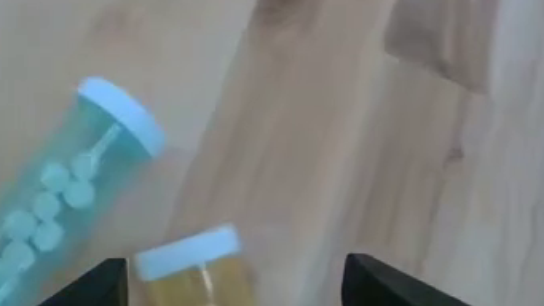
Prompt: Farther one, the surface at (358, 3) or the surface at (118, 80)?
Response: surface at (358, 3)

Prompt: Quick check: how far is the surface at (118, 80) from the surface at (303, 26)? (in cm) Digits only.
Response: 6.3

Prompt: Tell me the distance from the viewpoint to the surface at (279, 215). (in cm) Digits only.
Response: 15.5

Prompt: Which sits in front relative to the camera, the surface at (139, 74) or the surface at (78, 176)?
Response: surface at (78, 176)

